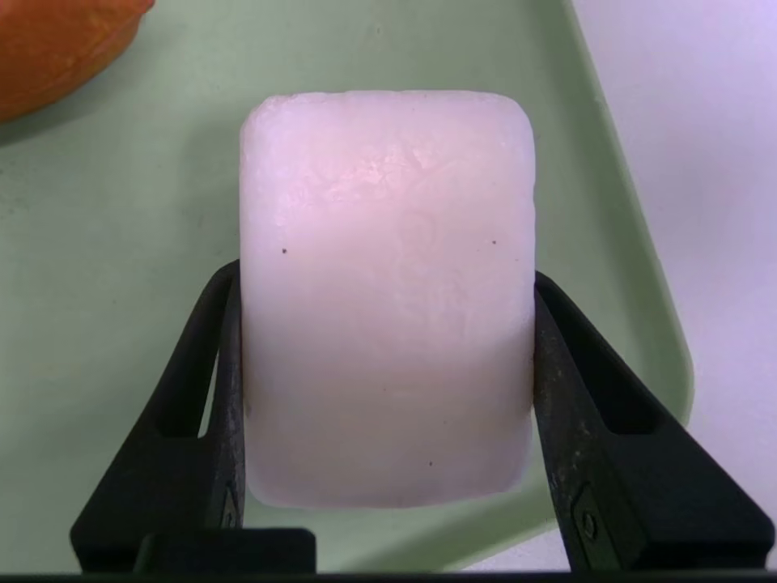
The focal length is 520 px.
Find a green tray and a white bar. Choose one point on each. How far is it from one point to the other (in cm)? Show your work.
Green tray: at (25, 323), depth ≈ 14.6 cm
White bar: at (389, 299), depth ≈ 10.8 cm
Gap across the image ≈ 9.9 cm
Depth gap = 14.6 − 10.8 = 3.8 cm
Total distance = √(gap across the image² + depth gap²) = √(9.9² + 3.8²) = 10.6 cm
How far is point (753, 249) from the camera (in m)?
0.173
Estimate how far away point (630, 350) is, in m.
0.167
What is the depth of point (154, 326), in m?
0.150
